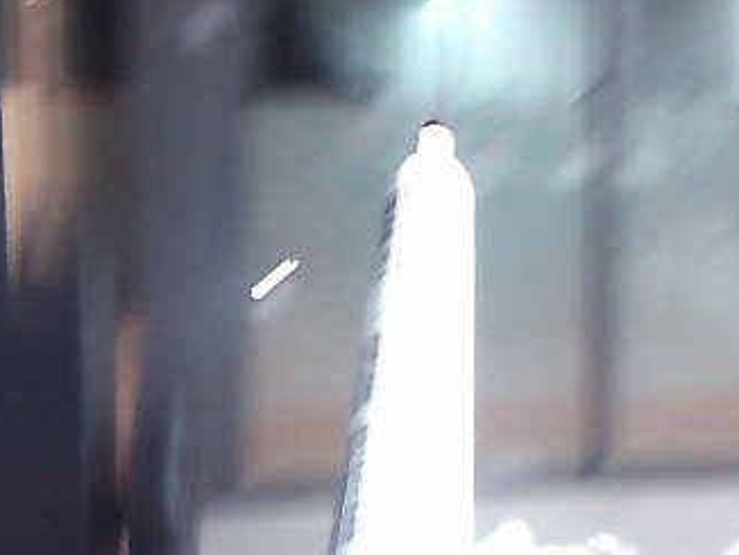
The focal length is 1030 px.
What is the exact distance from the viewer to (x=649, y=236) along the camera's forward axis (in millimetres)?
2921

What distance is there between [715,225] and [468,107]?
80.5 centimetres

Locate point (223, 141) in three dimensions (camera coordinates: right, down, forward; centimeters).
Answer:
(-38.0, -35.7, 274.2)

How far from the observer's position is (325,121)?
9.322ft

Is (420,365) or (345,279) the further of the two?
(345,279)

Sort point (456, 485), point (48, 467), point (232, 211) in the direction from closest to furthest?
point (456, 485), point (48, 467), point (232, 211)

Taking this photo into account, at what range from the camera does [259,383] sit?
9.669 feet

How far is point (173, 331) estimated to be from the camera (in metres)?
2.853

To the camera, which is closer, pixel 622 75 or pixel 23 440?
pixel 23 440

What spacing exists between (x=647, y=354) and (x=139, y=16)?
168.2cm

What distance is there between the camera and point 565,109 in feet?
9.367

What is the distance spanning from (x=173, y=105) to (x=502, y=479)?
4.608ft

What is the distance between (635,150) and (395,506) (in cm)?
290.1

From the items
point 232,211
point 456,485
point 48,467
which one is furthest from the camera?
point 232,211

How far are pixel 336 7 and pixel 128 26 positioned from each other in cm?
54.1

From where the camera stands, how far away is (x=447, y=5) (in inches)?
110.28

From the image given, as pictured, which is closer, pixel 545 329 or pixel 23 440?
pixel 23 440

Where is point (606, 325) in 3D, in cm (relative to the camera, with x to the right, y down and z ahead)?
(68.8, 14.1, 296.1)

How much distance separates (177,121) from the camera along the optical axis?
271.7 cm

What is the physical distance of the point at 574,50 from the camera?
2828mm

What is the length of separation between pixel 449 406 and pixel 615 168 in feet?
9.411

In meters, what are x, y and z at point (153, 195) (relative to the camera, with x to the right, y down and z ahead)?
(-0.558, -0.215, 2.757)

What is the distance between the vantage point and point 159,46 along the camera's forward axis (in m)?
2.669
